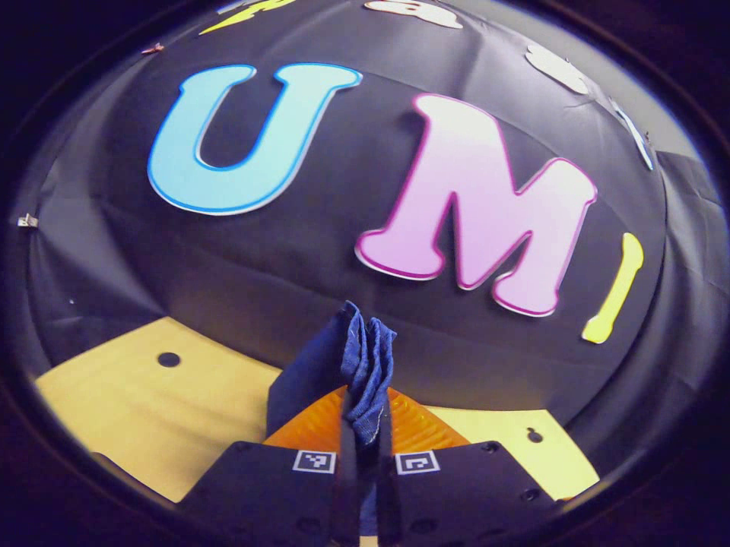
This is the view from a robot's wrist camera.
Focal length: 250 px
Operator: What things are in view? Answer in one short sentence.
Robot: There are large colourful letters on a black cloth, a wooden-looking surface, a folded dark blue cloth, and a black and orange gripper with square markers.
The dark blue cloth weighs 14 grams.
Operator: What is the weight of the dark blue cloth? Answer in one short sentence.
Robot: The dark blue cloth weighs 14 grams.
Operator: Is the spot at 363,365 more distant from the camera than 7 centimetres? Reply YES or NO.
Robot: YES.
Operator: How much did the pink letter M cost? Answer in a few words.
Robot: Can't tell from the photo.
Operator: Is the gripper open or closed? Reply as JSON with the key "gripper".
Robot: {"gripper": "closed"}
